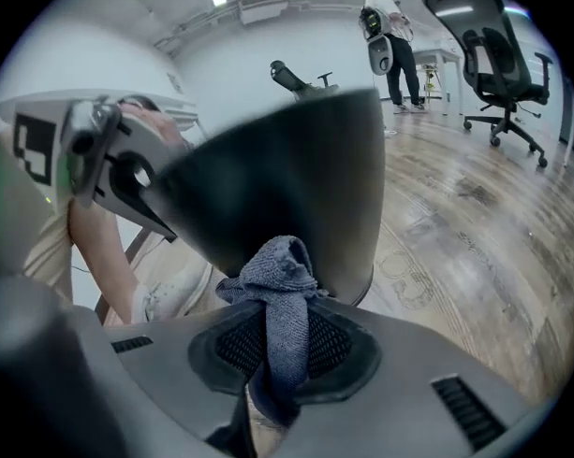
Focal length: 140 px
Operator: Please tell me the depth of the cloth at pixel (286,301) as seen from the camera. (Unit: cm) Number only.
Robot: 6.7
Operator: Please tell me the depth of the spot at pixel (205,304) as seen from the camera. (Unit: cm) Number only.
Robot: 29.2
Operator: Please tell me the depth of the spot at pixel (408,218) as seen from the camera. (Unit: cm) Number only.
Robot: 26.3
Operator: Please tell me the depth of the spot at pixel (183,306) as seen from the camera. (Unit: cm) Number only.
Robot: 27.5
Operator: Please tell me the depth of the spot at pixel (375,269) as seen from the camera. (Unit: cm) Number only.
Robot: 22.3
